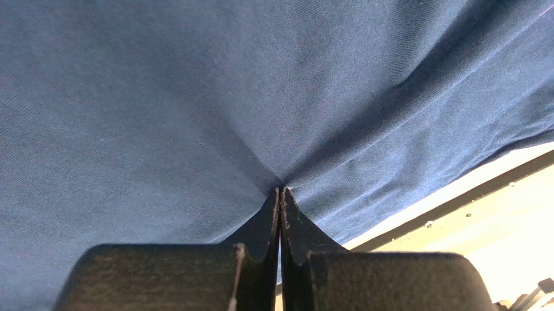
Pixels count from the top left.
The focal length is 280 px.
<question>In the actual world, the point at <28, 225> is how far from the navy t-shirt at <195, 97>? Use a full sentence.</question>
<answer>The actual distance between the point at <28, 225> and the navy t-shirt at <195, 97> is close to 3.7 inches.</answer>
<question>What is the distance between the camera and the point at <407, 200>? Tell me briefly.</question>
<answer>The point at <407, 200> is at a depth of 7.6 inches.</answer>
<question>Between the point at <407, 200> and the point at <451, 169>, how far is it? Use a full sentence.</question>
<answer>From the point at <451, 169> to the point at <407, 200> it is 1.3 inches.</answer>
